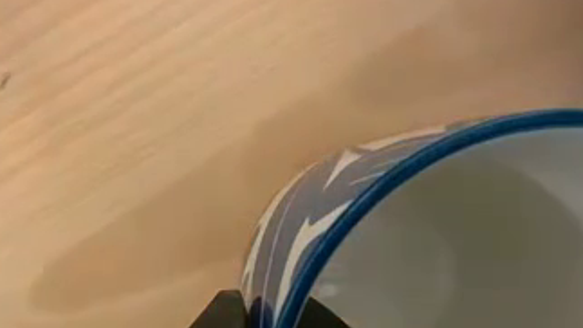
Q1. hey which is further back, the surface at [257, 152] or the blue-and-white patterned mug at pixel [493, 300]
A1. the surface at [257, 152]

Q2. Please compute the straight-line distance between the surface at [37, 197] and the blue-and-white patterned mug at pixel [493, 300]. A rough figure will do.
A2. about 15 centimeters

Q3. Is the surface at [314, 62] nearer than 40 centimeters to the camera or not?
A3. yes

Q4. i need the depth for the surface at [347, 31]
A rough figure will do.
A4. about 21 centimeters

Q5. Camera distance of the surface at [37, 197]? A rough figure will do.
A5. about 20 centimeters

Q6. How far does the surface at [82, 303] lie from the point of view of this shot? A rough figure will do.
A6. about 20 centimeters

